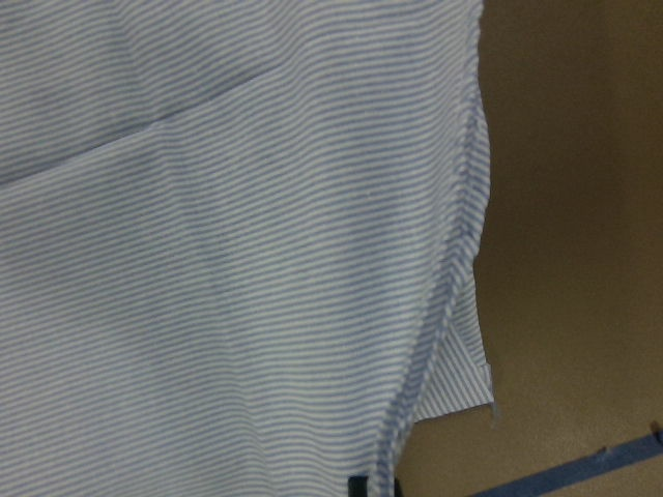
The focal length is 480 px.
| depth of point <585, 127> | 0.186 m. |
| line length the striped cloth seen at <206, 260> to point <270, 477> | 0.086 m. |
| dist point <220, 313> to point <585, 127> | 0.160 m. |
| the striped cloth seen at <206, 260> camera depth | 0.189 m. |
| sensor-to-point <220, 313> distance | 0.189 m. |
